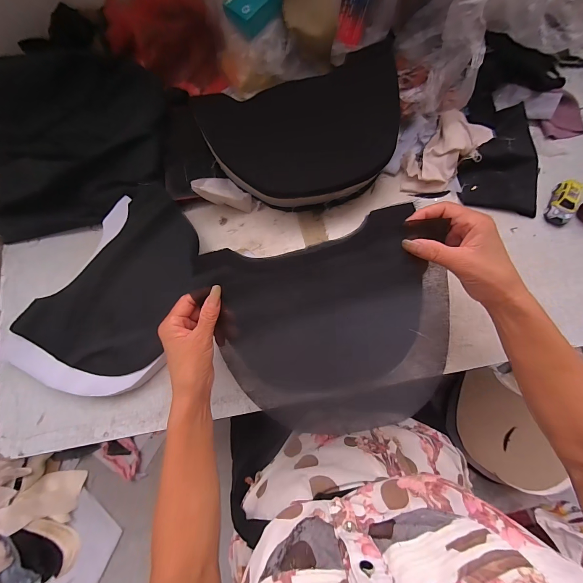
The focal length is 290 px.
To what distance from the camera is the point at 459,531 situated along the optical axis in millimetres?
215

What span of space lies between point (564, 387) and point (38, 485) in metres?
1.104

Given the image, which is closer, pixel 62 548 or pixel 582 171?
pixel 582 171

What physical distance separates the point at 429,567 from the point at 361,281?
236mm

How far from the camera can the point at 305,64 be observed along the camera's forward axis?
479 mm

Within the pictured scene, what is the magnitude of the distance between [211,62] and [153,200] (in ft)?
0.928

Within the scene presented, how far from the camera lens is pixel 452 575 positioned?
0.193 meters

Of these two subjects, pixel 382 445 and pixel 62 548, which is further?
pixel 62 548

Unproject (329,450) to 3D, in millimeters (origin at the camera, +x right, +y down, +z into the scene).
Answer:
(54, 223, 413)

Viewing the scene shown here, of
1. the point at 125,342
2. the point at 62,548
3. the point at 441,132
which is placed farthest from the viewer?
the point at 62,548

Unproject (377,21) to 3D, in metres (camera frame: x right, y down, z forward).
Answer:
(0.132, -0.412, 0.447)

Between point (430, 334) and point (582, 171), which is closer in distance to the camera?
point (430, 334)

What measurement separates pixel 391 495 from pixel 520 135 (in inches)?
20.56

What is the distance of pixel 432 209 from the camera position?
0.980 ft

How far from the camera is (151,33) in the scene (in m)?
0.473

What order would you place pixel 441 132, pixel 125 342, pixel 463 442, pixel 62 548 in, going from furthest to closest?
pixel 62 548, pixel 463 442, pixel 441 132, pixel 125 342

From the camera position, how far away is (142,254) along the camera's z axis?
41.0cm

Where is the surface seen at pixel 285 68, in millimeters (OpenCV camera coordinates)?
(-10, -361, 475)

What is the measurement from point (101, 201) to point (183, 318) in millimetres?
265

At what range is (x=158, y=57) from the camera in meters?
0.478

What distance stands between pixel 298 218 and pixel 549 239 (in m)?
0.353

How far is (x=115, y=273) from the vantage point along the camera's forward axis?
41.1 cm

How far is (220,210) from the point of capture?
1.502 feet
